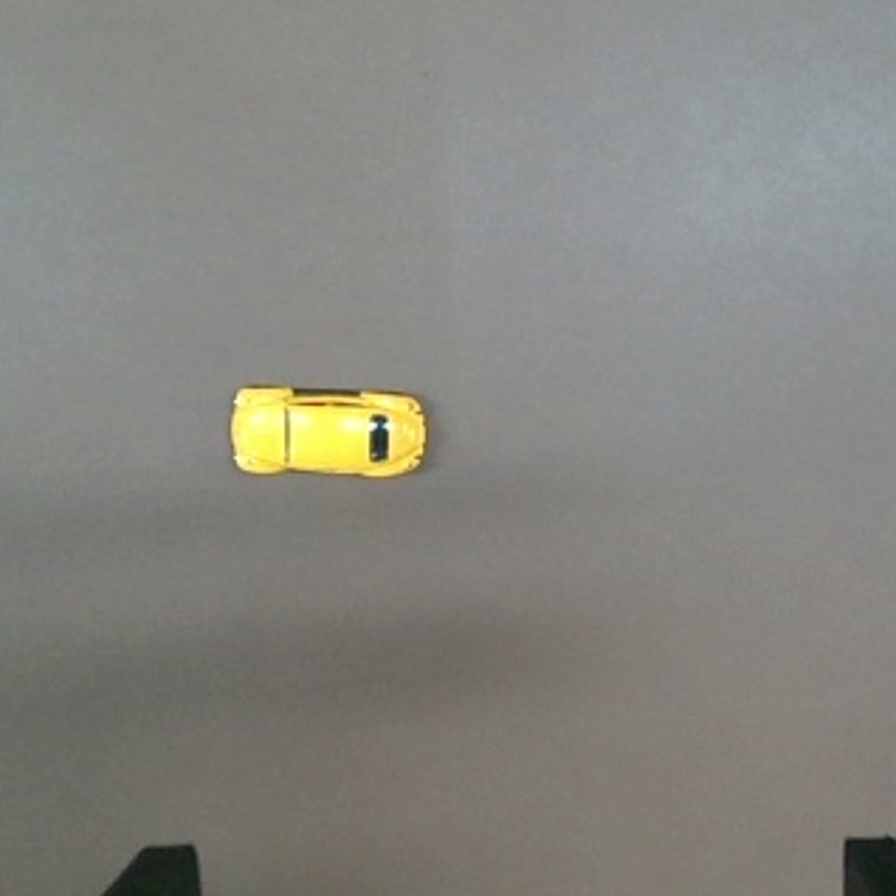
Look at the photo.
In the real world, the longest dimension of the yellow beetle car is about 10 cm.
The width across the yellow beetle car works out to 4 cm.
